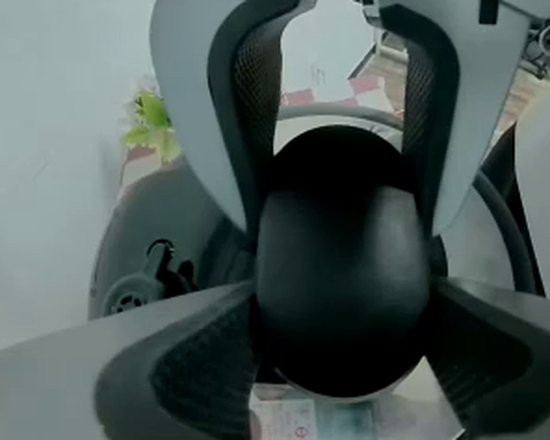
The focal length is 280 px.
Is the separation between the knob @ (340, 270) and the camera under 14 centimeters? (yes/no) yes
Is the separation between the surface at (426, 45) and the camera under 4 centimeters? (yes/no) no
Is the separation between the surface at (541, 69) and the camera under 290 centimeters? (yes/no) yes
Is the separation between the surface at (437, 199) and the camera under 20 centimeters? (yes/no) yes
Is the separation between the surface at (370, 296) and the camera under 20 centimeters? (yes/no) yes
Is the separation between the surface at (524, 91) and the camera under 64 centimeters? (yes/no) no
